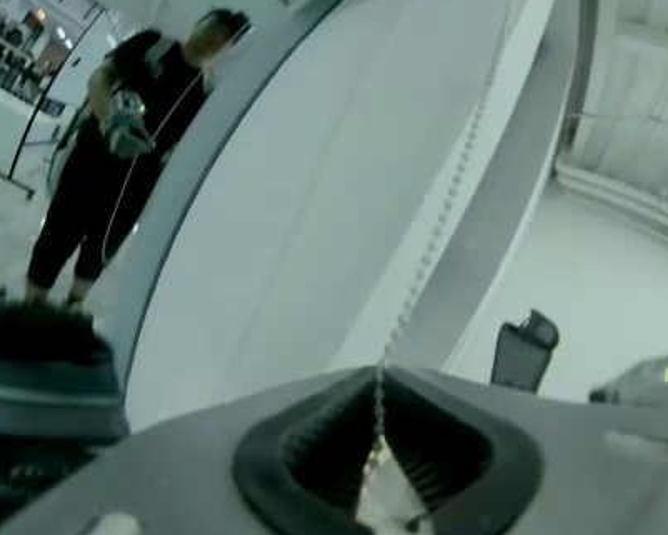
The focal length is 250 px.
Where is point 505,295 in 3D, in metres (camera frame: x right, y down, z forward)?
(1.504, 0.279, 1.914)

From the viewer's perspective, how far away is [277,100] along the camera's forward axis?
0.295 metres

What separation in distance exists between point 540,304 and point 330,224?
92.91 inches

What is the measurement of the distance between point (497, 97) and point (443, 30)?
0.306 feet

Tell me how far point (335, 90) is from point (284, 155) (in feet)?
0.296

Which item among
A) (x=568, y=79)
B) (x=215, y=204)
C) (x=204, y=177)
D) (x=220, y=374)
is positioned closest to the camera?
(x=220, y=374)

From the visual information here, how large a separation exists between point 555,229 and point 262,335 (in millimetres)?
2587

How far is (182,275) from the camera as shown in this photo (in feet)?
1.034

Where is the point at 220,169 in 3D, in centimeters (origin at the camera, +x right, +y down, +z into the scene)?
(-16.2, -13.5, 32.6)

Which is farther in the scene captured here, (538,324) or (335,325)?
(538,324)

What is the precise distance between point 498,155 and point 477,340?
171.4 cm

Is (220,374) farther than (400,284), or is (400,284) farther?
(220,374)

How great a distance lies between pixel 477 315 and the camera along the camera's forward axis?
84.4cm

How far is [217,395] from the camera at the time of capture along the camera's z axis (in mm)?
225

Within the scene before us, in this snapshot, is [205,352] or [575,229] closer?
[205,352]

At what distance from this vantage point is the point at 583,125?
1082mm

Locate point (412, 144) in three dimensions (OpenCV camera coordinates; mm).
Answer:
(56, -91, 165)

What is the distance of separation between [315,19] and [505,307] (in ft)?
7.685

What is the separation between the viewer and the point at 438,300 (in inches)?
34.65

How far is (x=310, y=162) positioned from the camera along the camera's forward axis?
0.720 feet

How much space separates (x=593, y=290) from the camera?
1.471 m

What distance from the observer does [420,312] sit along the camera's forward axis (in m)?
0.912

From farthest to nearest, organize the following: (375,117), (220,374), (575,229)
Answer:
(575,229)
(220,374)
(375,117)
